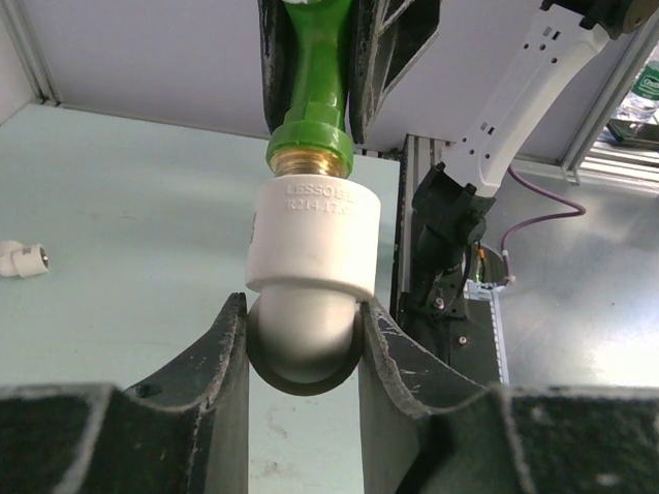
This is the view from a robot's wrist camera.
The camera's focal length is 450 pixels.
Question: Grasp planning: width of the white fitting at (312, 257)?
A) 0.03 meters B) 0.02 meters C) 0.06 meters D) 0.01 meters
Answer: A

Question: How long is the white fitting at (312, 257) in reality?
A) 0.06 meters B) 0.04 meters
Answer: A

